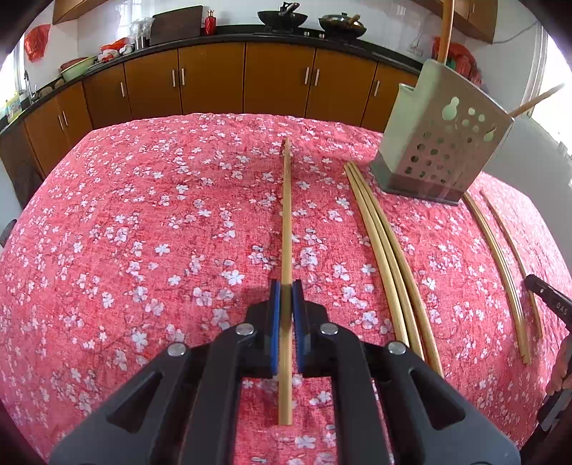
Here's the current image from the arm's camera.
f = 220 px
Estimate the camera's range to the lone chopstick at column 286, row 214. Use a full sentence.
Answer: The photo places the lone chopstick at column 286, row 214 at a depth of 163 mm.
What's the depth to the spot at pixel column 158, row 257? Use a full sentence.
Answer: The camera sees the spot at pixel column 158, row 257 at a depth of 133 mm.
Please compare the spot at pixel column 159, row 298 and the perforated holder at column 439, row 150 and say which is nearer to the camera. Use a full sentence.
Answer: Comparing how far the spot at pixel column 159, row 298 and the perforated holder at column 439, row 150 are from the camera, the nearer is the spot at pixel column 159, row 298.
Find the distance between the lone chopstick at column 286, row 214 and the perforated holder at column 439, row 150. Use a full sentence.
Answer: The actual distance between the lone chopstick at column 286, row 214 and the perforated holder at column 439, row 150 is close to 164 mm.
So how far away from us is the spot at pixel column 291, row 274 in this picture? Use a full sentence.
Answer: Along the camera's viewing axis, the spot at pixel column 291, row 274 is 133 mm out.
